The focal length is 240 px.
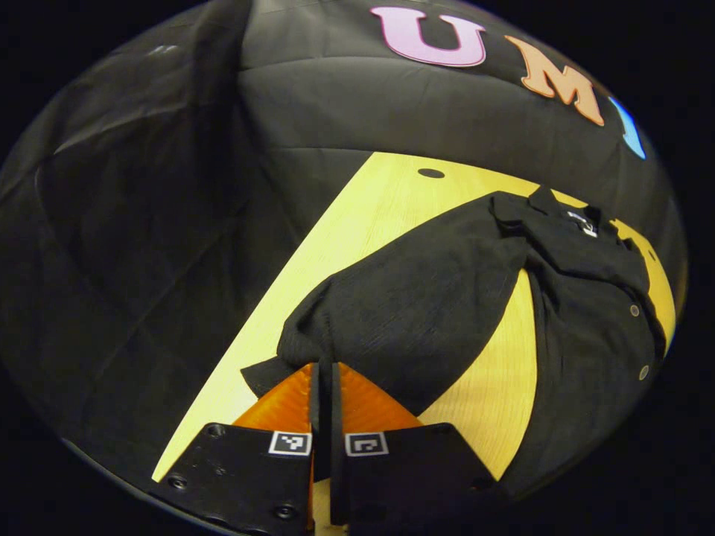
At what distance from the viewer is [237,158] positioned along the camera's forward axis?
20.84 inches

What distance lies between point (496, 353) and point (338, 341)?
12.1 centimetres

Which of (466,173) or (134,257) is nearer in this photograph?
(134,257)

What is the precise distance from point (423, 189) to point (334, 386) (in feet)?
1.162

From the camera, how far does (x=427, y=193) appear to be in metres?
0.349

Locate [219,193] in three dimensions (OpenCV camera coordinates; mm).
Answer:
(-313, -200, 453)

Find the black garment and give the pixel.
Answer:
(590, 313)

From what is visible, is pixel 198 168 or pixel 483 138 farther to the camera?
pixel 483 138

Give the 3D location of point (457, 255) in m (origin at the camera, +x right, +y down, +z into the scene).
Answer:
(0.096, -0.013, 0.211)

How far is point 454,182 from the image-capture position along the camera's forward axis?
397 millimetres

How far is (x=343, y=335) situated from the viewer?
0.152 m

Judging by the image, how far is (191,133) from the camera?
32.1 centimetres

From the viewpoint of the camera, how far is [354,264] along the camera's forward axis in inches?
7.97

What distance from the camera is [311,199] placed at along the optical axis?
0.726 meters

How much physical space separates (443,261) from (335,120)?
1.773 ft

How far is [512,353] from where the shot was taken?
0.476ft

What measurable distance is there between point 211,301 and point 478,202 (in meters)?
0.526

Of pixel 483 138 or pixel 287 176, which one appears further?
pixel 287 176
